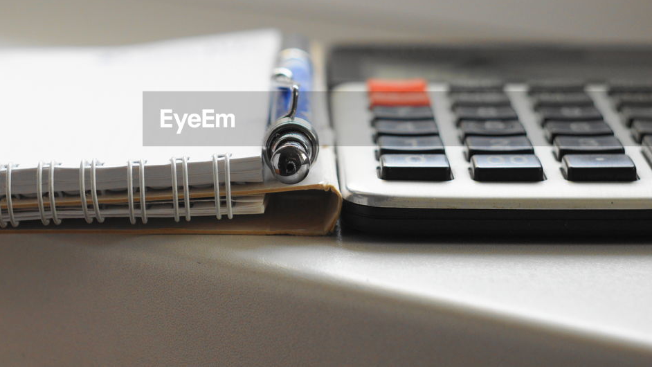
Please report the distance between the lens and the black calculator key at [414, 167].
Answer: About 22.9 centimetres.
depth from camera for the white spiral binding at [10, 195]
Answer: About 22.4 centimetres.
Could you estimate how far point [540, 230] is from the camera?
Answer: About 22.4 centimetres.
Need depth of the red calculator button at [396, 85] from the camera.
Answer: About 27.9 centimetres.
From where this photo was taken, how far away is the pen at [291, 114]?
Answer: About 22.8 centimetres.
